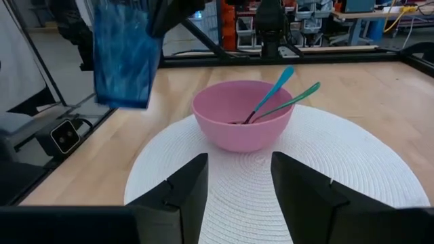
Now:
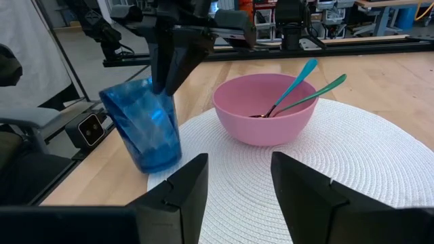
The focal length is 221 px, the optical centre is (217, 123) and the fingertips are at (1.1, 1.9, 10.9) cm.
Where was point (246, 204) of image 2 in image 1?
[225, 210]
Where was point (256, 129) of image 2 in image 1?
[235, 136]
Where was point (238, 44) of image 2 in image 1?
[219, 50]
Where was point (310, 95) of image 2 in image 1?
[287, 102]
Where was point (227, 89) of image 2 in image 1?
[207, 95]
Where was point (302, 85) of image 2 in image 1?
[279, 91]
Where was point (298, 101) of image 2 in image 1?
[276, 107]
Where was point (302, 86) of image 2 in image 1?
[280, 93]
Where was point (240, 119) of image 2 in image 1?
[219, 126]
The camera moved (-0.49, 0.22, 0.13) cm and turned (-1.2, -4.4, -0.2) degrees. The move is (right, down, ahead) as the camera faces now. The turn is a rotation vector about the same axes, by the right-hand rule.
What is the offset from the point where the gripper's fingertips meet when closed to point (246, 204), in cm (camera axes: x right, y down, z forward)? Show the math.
Match in image 1: (225, 210)
Lens distortion: small
Without the rotation = (225, 210) rotated by (1.2, 4.4, 0.2) degrees = (242, 205)
Parallax in x = 242 - 246 = -4 px, too small to triangulate
Depth by eye ≈ 24.7 cm
Right of the camera = (x - centre x) · depth / focal length = (246 - 217) · 24.7 / 221 = 3.2 cm
Down from the camera = (y - centre y) · depth / focal length = (204 - 123) · 24.7 / 221 = 9.1 cm
From the fingertips = (right, down, depth) - fingertips = (3.2, 9.1, 24.7) - (1.1, 1.9, 10.9) = (2.1, 7.2, 13.8) cm
Would closing now pinch that exact spot? no
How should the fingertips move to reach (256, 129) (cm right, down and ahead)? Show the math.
Match in image 1: (235, 136)
Lens distortion: small
Without the rotation = (235, 136) rotated by (1.2, 4.4, 0.2) degrees = (252, 132)
Parallax in x = 252 - 256 = -4 px, too small to triangulate
Depth by eye ≈ 27.2 cm
Right of the camera = (x - centre x) · depth / focal length = (256 - 217) · 27.2 / 221 = 4.8 cm
Down from the camera = (y - centre y) · depth / focal length = (129 - 123) · 27.2 / 221 = 0.7 cm
From the fingertips = (right, down, depth) - fingertips = (4.8, 0.7, 27.2) - (1.1, 1.9, 10.9) = (3.7, -1.2, 16.3) cm
Would closing now pinch that exact spot? no
